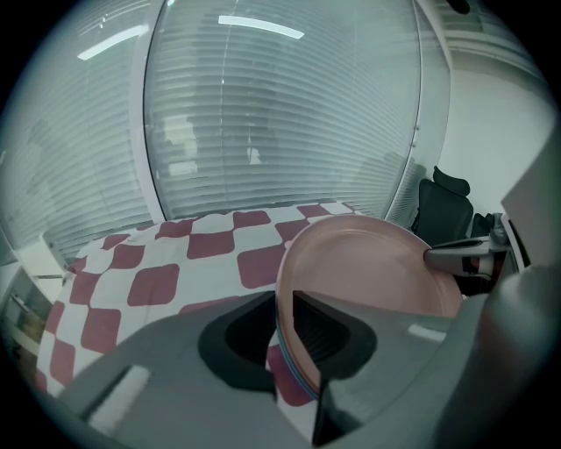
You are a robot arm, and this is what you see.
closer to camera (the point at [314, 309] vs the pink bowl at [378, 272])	The point at [314, 309].
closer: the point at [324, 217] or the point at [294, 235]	The point at [294, 235].
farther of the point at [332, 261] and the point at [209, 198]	The point at [209, 198].
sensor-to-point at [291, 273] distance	136 mm.
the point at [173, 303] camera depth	119 mm.
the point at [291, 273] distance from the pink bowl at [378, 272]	125 mm.
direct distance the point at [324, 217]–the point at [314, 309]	288 mm.
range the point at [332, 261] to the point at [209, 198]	307 mm.
